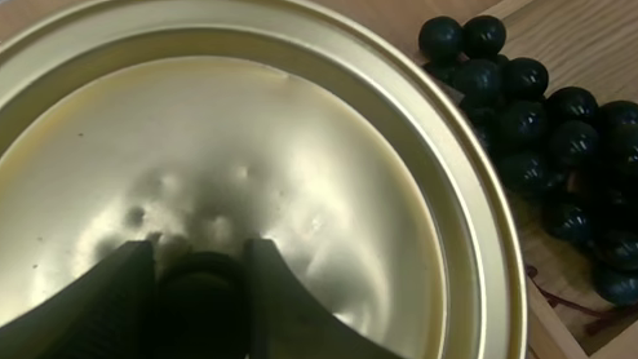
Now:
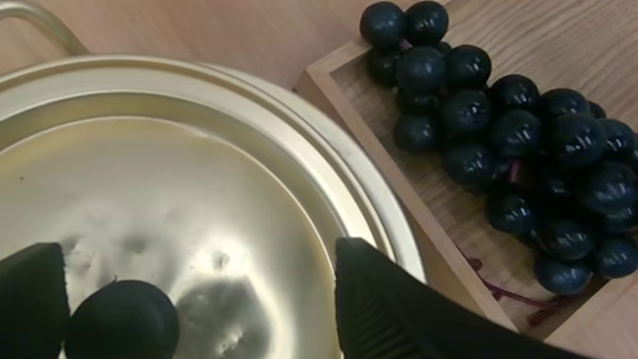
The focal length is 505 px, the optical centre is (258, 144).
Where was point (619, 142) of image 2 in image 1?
out of view
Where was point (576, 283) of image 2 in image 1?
[635, 293]
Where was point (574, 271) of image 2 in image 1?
[632, 282]
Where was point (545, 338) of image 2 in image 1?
[601, 348]
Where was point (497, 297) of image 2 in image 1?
[553, 305]
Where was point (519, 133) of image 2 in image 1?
[576, 143]
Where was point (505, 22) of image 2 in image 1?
[565, 35]
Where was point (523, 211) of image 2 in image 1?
[580, 219]
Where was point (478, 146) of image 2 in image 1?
[533, 154]
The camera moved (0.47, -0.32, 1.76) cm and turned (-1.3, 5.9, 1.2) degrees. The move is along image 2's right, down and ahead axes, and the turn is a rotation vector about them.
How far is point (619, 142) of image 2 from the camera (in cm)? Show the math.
In image 1: out of view, so can't triangulate
Depth ≈ 20.0 cm
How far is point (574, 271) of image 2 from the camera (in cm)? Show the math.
In image 1: (632, 282)
Lens distortion: small
Without the rotation = (632, 282) rotated by (1.3, -5.9, -1.2) degrees = (558, 254)
Parallax in y = 254 - 271 = -17 px
Pixels from centre = 254 - 144 = 110 px
Depth = (focal length · move down - pixels from centre · move ahead) / parallax = (505 · (-0.32) - 110 · 1.76) / (-17) = (-161.6 - 193.6) / (-17) = -355.2 / (-17) = 20.9 cm
